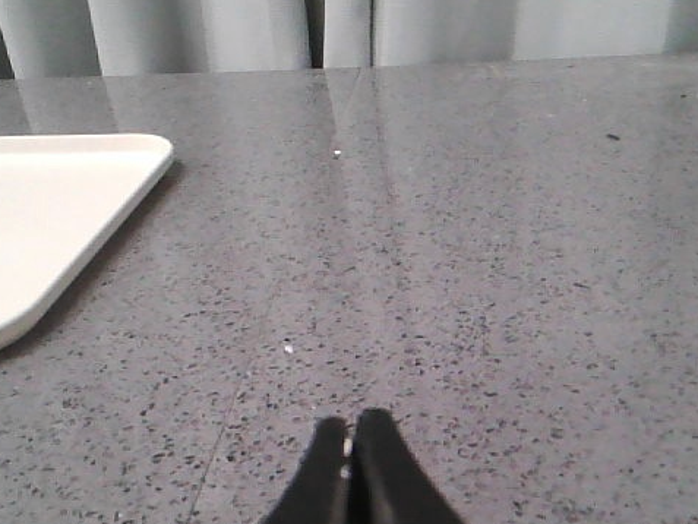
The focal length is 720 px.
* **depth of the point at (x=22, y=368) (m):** 0.26
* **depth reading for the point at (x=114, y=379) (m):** 0.25
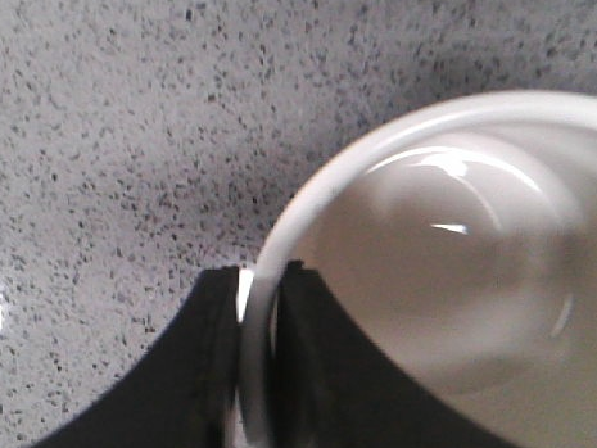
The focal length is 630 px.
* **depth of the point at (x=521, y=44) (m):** 0.19
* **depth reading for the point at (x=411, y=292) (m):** 0.19
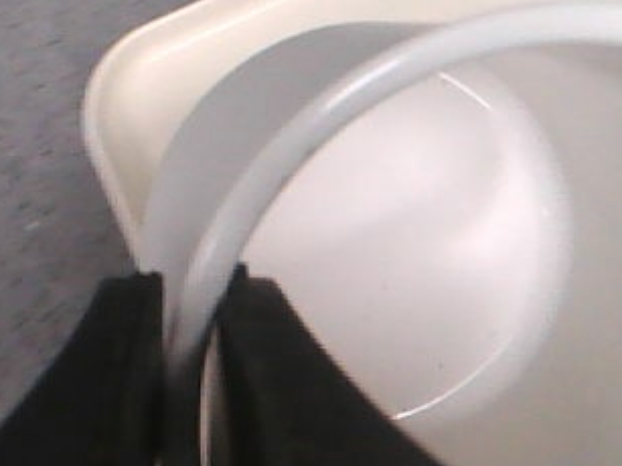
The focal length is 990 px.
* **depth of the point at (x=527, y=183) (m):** 0.19
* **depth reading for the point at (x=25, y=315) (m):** 0.34
